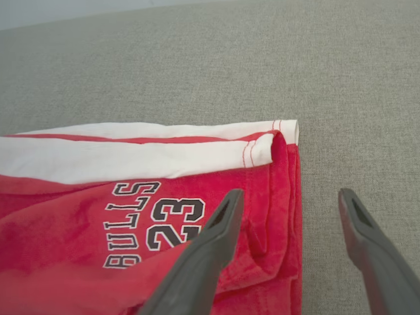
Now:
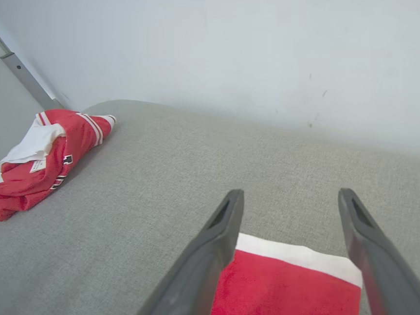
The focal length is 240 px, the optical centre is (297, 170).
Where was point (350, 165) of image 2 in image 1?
[223, 14]
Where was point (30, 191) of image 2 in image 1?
out of view
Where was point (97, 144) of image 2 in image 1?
out of view
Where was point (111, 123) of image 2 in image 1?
out of view
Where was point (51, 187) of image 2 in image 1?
out of view
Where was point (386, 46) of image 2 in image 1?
out of view
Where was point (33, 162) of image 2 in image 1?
out of view
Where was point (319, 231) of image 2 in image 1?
[182, 89]
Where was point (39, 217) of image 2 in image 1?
out of view
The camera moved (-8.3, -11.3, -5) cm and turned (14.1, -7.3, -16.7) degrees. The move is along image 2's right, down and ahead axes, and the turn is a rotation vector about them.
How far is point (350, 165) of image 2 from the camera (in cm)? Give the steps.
Same point in image 1: (223, 14)
Lens distortion: small
Corrected for the turn = (223, 14) rotated by (-14.1, 7.3, 16.7) degrees = (295, 81)
Parallax in y = 81 - 165 = -84 px
Pixels from centre = 81 - 170 = -89 px
Depth = (focal length · move down - pixels from centre · move ahead) / parallax = (240 · (-11.3) - (-89) · (-5)) / (-84) = (-2712 - 445) / (-84) = -3157 / (-84) = 37.6 cm
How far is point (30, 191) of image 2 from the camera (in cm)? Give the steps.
Same point in image 1: out of view, so can't triangulate
Estimated depth ≈ 31.3 cm
